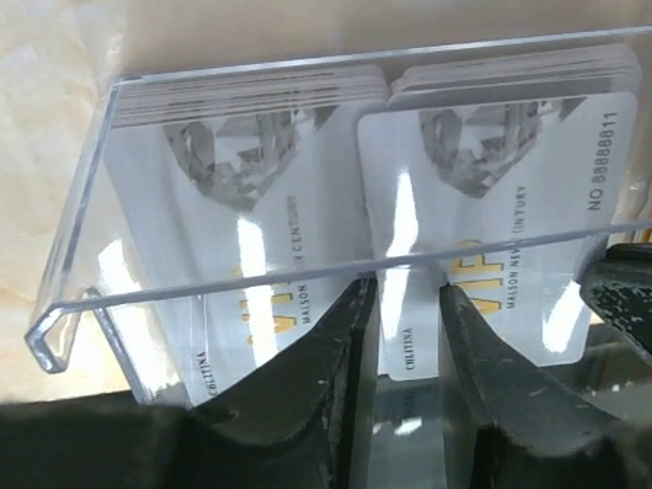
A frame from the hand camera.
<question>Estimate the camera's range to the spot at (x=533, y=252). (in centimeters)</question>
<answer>about 14.0 cm</answer>
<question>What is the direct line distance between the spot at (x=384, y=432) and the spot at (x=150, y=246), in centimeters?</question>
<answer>about 13.1 cm</answer>
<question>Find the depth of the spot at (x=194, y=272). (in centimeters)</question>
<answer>about 13.9 cm</answer>
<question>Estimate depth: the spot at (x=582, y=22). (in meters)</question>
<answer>about 0.131 m</answer>
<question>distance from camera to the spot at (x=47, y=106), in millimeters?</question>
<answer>about 130 mm</answer>
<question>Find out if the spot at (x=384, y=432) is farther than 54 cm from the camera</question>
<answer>no</answer>
